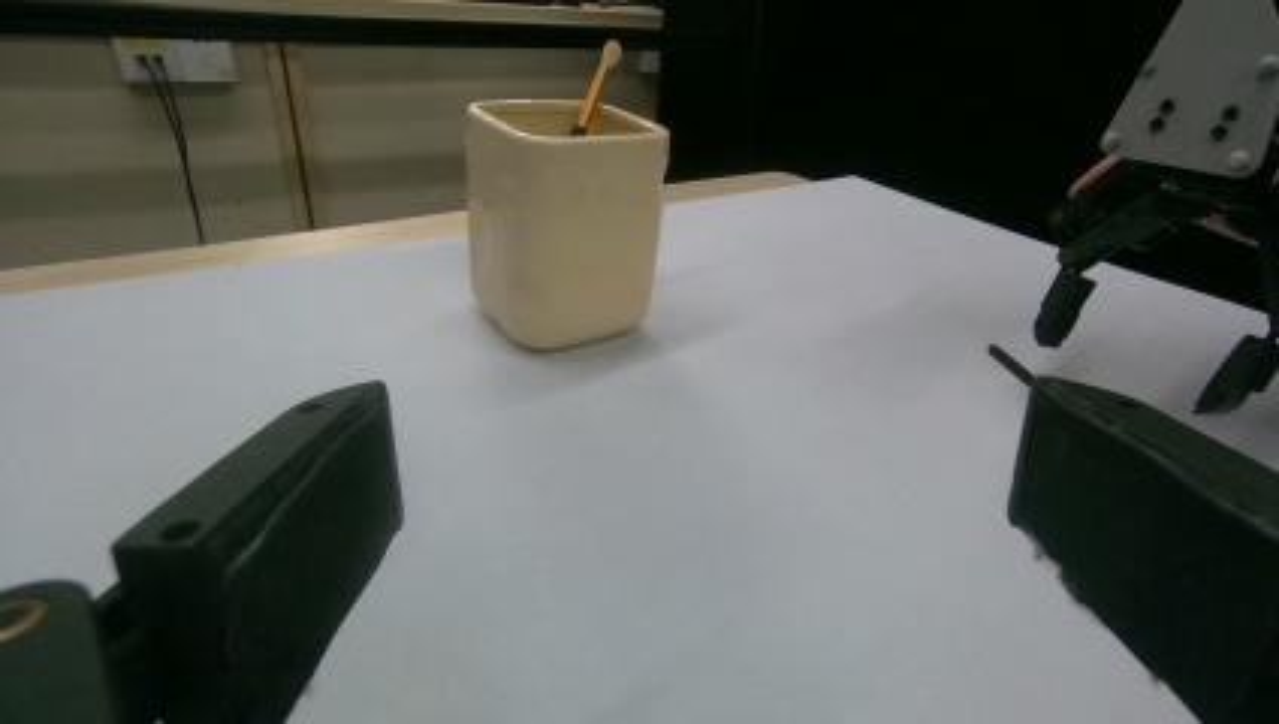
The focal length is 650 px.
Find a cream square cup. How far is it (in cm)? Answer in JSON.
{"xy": [562, 188], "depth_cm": 28.5}
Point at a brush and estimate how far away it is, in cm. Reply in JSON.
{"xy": [610, 55], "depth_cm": 34.7}
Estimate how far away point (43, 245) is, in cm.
112.0
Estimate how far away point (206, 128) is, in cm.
121.4
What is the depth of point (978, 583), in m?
0.230
